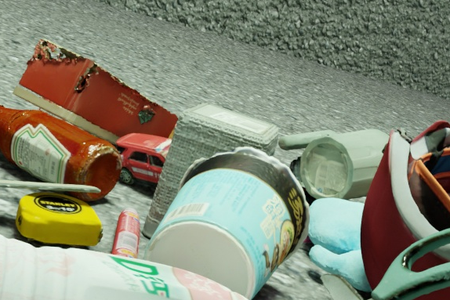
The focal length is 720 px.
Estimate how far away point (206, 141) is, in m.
0.592
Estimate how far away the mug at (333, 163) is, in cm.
87.7
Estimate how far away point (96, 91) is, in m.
0.726
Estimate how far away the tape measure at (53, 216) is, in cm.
54.8
